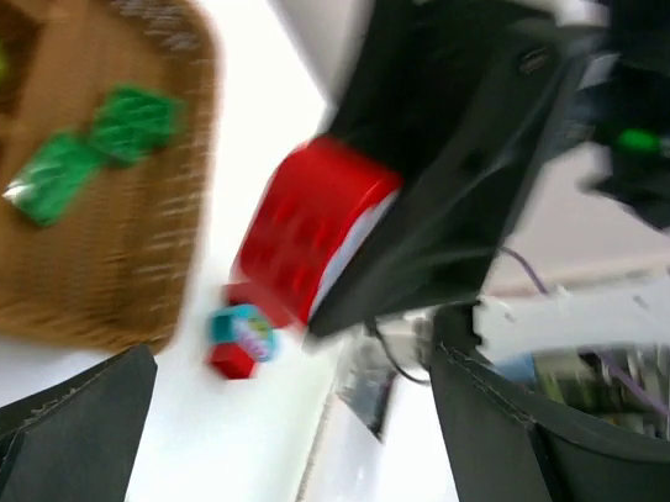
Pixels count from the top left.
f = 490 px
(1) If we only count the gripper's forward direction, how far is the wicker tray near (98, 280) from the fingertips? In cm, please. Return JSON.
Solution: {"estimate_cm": 14.7}
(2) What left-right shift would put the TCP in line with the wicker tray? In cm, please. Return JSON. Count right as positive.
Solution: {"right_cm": -14.3}
